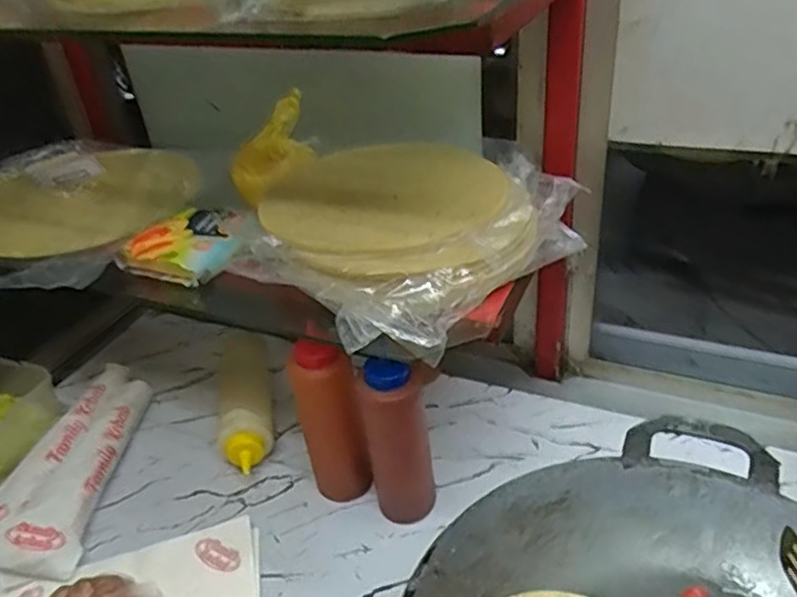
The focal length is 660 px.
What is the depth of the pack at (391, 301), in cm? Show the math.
Edge pixels: (249, 279), (573, 179)
True size ~ 29.5 cm
Size in the image = sqrt((573 - 249)**2 + (279 - 179)**2) = 339 px
Depth = focal length * true size / size in the image = 660 * 29.5 / 339 = 57.4 cm
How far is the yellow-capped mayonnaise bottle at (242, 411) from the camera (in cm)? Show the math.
Edge pixels: (246, 331), (246, 475)
True size ~ 17.7 cm
Size in the image = 475 - 331 = 144 px
Depth = focal length * true size / size in the image = 660 * 17.7 / 144 = 81.1 cm
